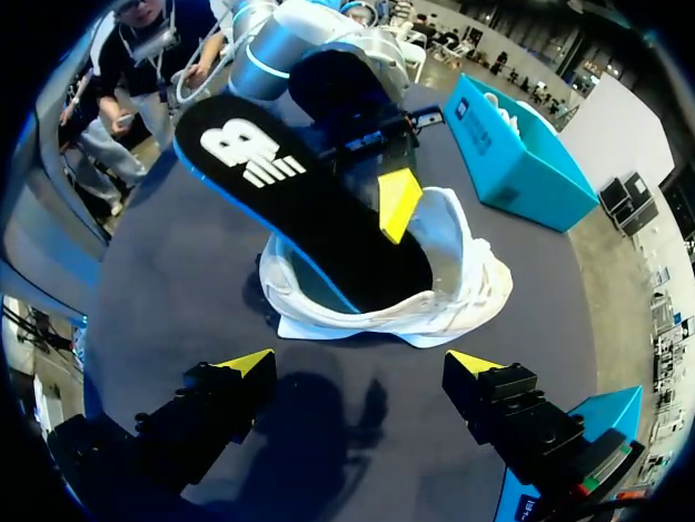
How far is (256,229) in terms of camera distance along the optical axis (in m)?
0.285

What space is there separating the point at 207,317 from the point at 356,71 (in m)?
0.278

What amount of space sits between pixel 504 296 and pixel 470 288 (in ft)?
0.279

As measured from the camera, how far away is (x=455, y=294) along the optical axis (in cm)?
15.7

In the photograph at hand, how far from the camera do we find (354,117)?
169mm

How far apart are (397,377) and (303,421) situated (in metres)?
0.112

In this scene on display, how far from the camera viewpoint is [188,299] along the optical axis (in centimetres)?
23.2

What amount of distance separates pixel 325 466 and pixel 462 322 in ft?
0.697

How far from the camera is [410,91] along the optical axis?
569 mm

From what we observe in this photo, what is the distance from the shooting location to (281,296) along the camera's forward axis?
0.162 metres

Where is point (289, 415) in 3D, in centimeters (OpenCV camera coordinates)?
(-6.2, 15.6, 19.6)

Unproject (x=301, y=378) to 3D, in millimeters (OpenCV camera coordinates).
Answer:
(-48, 120, 216)

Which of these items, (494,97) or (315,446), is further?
(494,97)

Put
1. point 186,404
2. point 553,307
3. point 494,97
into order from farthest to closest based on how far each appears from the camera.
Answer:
point 494,97 > point 553,307 > point 186,404

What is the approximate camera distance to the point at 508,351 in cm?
25.4

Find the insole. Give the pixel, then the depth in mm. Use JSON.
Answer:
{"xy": [291, 196], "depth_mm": 100}

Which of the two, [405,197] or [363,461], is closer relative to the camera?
[405,197]

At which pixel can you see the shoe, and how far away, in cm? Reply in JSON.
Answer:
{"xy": [446, 302], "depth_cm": 16.5}

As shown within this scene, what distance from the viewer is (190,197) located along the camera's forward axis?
296 millimetres
